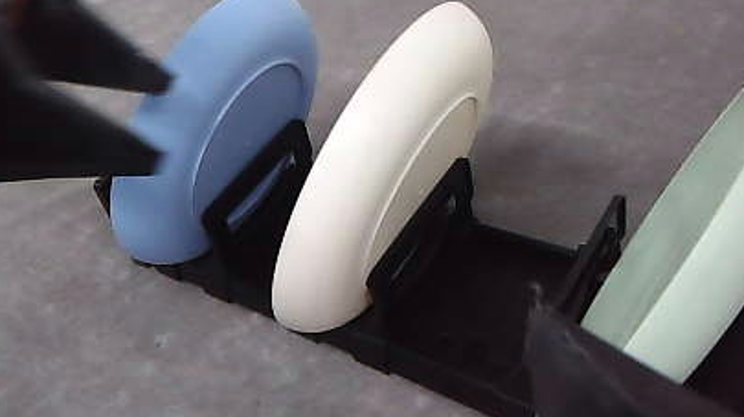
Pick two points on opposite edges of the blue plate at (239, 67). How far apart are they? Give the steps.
True span ~ 18.5 cm
Opposite edges: (121, 243), (297, 3)
Span in pixels = sqrt((297 - 121)**2 + (243 - 3)**2) = 298 px
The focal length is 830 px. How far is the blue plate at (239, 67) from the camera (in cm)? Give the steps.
Depth = focal length * true span / span in pixels = 830 * 18.5 / 298 = 51.5 cm
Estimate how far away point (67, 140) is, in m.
0.34
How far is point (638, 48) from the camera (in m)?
0.64
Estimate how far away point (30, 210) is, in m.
0.71
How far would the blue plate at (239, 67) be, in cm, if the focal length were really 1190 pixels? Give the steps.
Depth = focal length * true span / span in pixels = 1190 * 18.5 / 298 = 73.9 cm
